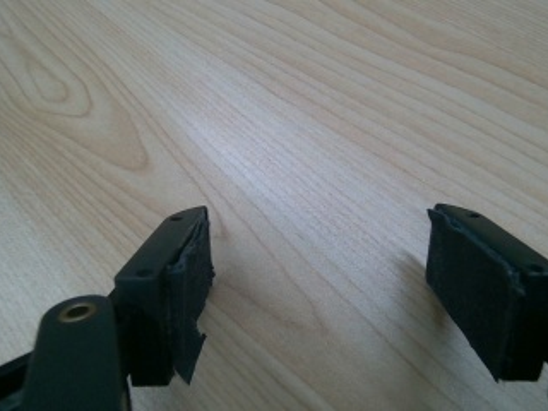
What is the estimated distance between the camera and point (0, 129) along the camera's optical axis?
0.475 ft

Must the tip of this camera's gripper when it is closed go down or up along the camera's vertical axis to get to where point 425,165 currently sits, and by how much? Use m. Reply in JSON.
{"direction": "up", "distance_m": 0.023}

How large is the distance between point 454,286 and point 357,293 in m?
0.033

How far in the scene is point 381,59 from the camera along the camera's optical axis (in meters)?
0.160

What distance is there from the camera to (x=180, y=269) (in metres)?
0.070

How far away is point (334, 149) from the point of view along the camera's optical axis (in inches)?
5.38

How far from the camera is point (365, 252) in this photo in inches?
4.59

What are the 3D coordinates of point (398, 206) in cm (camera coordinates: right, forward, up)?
(4.2, 12.5, 0.0)

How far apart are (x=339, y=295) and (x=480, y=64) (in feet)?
0.400

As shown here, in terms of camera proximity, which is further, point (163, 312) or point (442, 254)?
point (442, 254)

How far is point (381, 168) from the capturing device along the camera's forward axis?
5.21 inches

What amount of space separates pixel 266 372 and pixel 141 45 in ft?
0.480

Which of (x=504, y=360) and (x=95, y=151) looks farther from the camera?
(x=95, y=151)

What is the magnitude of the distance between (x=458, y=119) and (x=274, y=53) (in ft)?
0.267

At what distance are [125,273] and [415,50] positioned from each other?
0.506ft

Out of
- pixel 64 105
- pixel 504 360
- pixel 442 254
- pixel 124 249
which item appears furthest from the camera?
pixel 64 105

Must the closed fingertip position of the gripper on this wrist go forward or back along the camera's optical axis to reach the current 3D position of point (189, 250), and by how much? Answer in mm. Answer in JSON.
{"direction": "back", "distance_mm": 36}

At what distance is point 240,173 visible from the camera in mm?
133

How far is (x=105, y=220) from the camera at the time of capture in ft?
0.408

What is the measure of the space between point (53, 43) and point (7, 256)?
10.3 centimetres

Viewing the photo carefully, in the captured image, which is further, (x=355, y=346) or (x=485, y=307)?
(x=355, y=346)

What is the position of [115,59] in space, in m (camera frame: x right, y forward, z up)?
(-0.068, 0.163, 0.063)

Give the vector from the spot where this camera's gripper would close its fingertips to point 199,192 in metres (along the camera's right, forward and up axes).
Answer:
(-0.039, 0.017, 0.013)

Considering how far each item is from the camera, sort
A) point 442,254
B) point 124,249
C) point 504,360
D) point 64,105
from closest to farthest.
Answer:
point 504,360
point 442,254
point 124,249
point 64,105

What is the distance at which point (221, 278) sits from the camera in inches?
4.48

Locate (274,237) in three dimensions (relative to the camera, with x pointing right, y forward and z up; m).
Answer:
(0.000, 0.120, -0.010)

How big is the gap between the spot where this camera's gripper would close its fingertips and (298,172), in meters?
0.029
